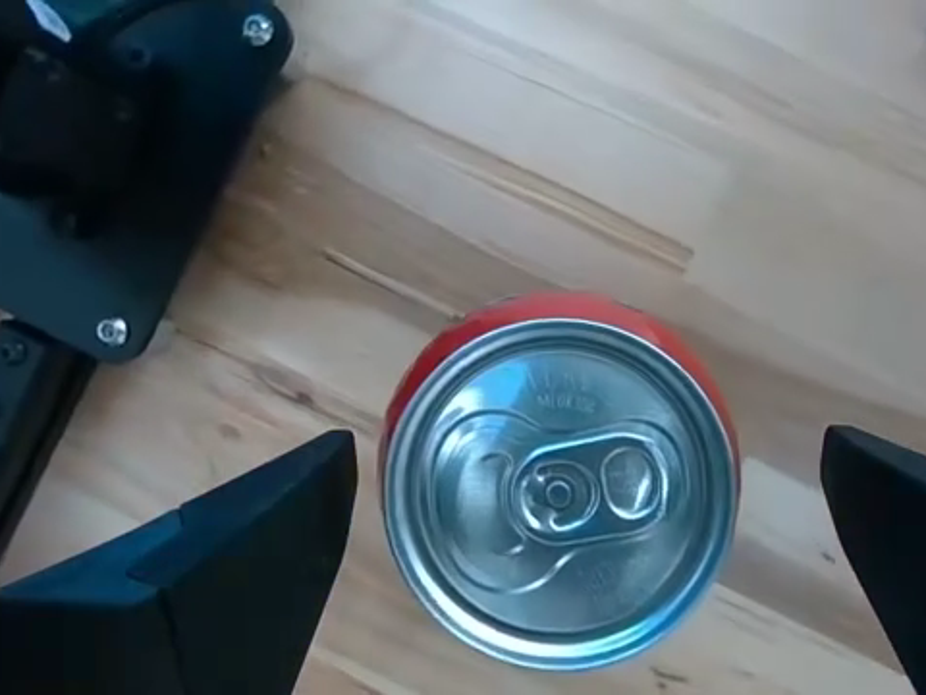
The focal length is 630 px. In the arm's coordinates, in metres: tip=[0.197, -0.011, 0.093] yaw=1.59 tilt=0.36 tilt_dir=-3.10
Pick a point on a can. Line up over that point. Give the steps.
Can: at (558, 466)
Where the gripper would land: (588, 461)
Gap right in the image ~ -0.005 m
Gap up in the image ~ -0.001 m
Image right, in the arm's axes = (cos(yaw), sin(yaw)) = (cos(1.59), sin(1.59)) = (-0.019, 1.000)
Image up, in the arm's axes = (-sin(yaw), cos(yaw)) = (-1.000, -0.019)
Move = gap right * image right + gap up * image up = -0.005 * (-0.019, 1.000) + (-0.001) * (-1.000, -0.019) = (0.001, -0.005) m
Target = tip + move = (0.197, -0.011) + (0.001, -0.005) = (0.198, -0.016) m
Length of the move = sqrt(0.001**2 + (-0.005)**2) = 0.005 m
Already lined up (within 0.02 m)? 0.005 < 0.02, so yes
